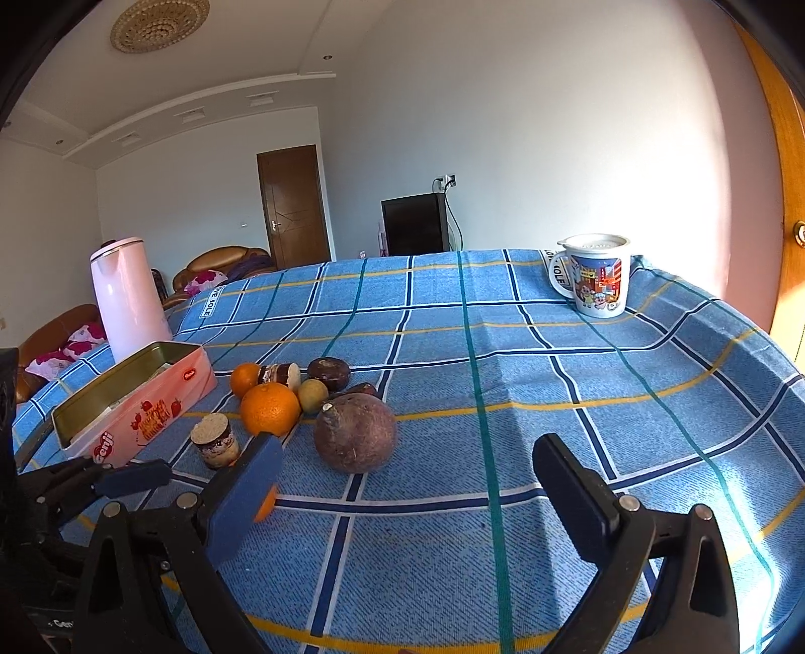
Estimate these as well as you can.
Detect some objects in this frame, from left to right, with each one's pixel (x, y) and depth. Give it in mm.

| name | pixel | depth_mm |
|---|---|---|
| pink floral pillow | [208, 279] | 2976 |
| brown leather sofa | [223, 259] | 3224 |
| orange fruit | [244, 377] | 250 |
| orange fruit | [271, 407] | 200 |
| brown wooden door | [290, 185] | 3768 |
| small brown potato | [312, 393] | 230 |
| dark purple vegetable | [335, 373] | 256 |
| dark purple vegetable | [354, 432] | 158 |
| black television | [417, 224] | 1787 |
| white printed mug | [596, 266] | 312 |

